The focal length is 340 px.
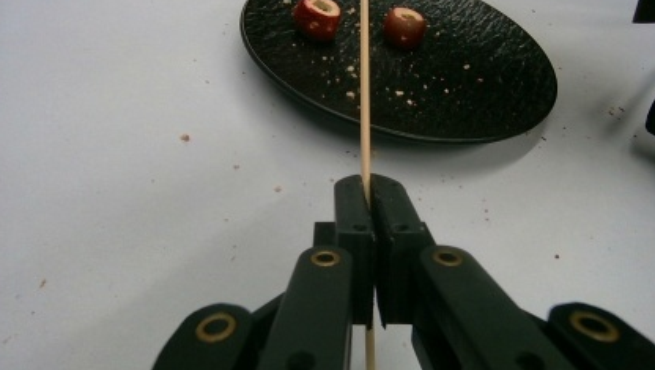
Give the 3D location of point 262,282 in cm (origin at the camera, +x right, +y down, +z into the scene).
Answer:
(-2.5, 3.8, 13.3)

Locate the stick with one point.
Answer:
(366, 98)

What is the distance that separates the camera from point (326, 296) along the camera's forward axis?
6.0 cm

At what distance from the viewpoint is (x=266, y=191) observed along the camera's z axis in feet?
0.525

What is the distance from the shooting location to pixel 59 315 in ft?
0.382

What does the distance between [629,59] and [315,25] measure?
0.290 m

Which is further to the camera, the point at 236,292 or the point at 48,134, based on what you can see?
the point at 48,134

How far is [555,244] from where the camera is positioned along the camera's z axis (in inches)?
6.42

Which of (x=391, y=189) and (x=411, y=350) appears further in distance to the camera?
(x=411, y=350)

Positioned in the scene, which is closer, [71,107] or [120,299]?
[120,299]

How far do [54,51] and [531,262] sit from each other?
284 millimetres

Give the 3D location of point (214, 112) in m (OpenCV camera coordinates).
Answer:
(-0.062, -0.040, 0.188)

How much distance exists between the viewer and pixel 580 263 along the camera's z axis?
158 mm

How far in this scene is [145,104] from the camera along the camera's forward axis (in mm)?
185

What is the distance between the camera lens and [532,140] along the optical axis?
211 mm

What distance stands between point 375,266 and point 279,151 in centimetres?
10.7

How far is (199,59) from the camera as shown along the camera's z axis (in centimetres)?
21.6

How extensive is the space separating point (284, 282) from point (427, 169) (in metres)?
0.097
